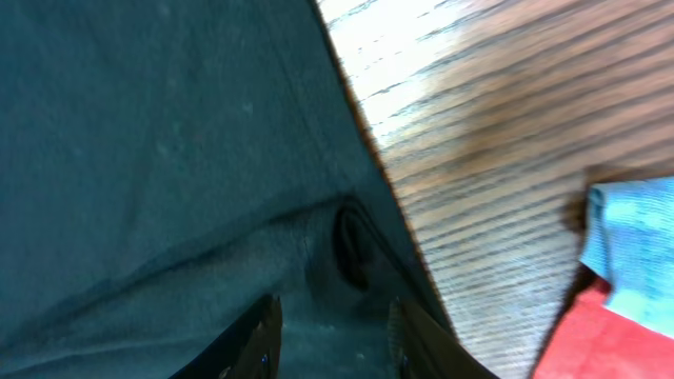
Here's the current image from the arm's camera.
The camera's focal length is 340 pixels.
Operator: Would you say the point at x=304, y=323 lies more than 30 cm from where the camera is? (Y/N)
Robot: N
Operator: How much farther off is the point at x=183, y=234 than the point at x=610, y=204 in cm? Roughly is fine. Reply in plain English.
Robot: Roughly 7 cm farther from the camera.
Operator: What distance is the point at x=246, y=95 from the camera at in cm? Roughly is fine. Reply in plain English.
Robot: 13 cm from the camera.
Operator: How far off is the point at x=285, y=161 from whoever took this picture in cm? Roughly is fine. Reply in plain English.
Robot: Close to 14 cm.
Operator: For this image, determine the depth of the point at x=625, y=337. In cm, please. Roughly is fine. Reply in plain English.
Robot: The point at x=625, y=337 sits about 12 cm away.
